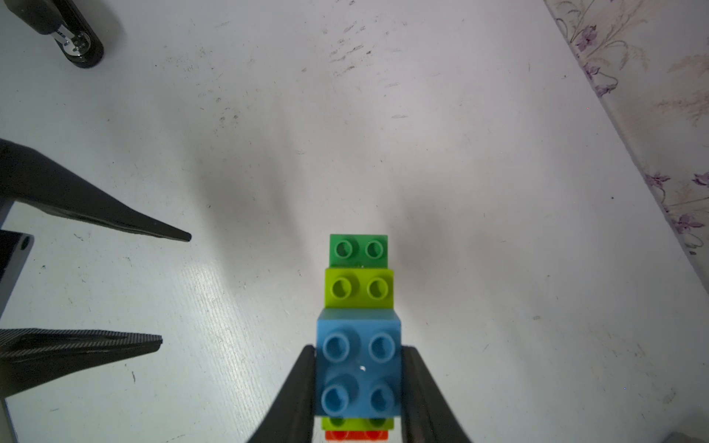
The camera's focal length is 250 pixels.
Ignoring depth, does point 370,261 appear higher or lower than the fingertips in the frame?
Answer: higher
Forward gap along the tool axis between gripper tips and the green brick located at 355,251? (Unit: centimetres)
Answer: 3.3 cm
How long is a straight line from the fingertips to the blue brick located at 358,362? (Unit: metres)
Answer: 0.013 m
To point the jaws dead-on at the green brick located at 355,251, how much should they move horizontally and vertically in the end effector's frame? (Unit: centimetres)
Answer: 0.1 cm to the left; 2.5 cm up
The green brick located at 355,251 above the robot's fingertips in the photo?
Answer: yes
